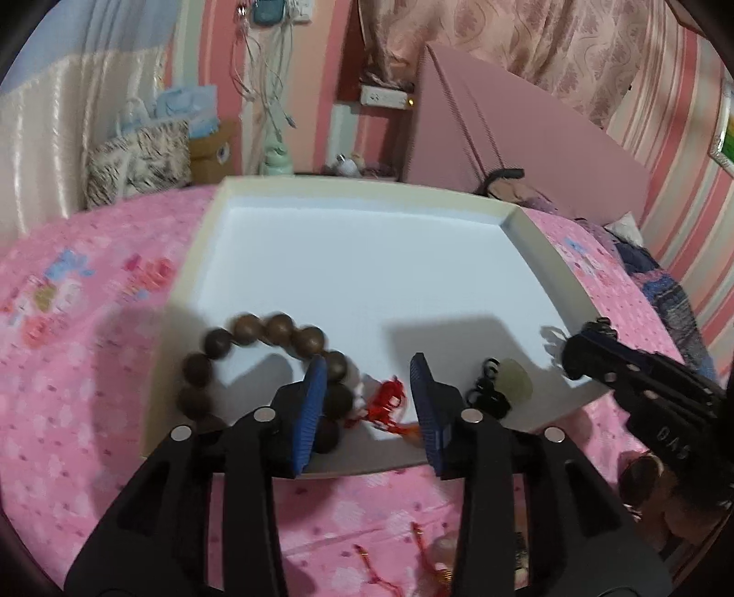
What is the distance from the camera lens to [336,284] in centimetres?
20.4

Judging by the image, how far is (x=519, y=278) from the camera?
0.255 m

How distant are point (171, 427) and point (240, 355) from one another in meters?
0.060

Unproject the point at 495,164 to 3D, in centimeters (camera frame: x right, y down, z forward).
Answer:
(45.7, -45.8, 86.4)

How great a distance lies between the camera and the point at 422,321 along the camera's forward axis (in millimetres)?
196

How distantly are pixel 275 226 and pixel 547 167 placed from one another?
45.83 inches

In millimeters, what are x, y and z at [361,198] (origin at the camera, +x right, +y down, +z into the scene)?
(-5, -93, 268)

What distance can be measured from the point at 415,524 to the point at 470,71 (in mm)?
1029

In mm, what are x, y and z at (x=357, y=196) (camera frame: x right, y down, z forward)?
(-9, -94, 266)

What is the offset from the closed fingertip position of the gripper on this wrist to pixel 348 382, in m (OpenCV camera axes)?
(-0.010, 0.015, 0.023)

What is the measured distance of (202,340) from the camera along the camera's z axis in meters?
0.137

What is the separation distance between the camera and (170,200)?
0.242 metres

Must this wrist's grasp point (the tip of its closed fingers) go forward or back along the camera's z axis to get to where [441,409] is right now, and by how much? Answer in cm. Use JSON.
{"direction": "back", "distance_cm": 4.9}

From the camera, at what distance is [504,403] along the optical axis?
0.142 m

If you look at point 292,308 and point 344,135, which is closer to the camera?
point 292,308

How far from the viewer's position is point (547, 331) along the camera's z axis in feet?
0.691

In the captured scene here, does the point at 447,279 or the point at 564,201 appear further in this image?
the point at 564,201

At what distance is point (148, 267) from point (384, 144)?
89.8 cm

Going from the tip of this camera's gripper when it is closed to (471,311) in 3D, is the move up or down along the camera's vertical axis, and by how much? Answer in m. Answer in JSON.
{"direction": "up", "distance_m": 0.021}

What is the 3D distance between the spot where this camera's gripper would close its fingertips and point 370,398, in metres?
0.030

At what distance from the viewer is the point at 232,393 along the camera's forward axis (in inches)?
5.26

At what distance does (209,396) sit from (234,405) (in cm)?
1.4

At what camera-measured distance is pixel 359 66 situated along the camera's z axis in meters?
0.662

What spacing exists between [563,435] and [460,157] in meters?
0.937

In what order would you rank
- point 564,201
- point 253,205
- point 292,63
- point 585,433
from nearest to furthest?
point 585,433 < point 253,205 < point 292,63 < point 564,201

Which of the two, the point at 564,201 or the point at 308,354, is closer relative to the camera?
the point at 308,354

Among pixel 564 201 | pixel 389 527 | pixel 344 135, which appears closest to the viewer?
pixel 389 527
